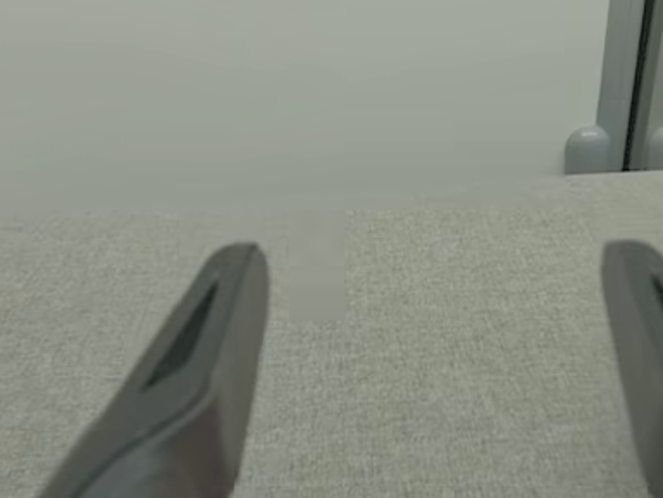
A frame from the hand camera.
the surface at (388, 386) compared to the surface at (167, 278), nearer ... surface at (388, 386)
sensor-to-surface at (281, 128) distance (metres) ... 0.72
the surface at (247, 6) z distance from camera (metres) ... 0.67
